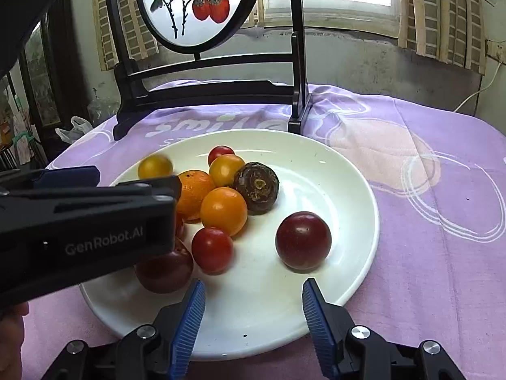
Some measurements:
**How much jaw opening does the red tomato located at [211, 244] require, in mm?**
approximately 29 mm

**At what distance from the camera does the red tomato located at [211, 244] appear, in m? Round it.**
approximately 0.17 m

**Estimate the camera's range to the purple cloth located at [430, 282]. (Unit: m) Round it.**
approximately 0.15 m

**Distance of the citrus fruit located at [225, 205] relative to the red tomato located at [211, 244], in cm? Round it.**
approximately 3 cm

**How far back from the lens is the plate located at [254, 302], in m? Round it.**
approximately 0.16 m

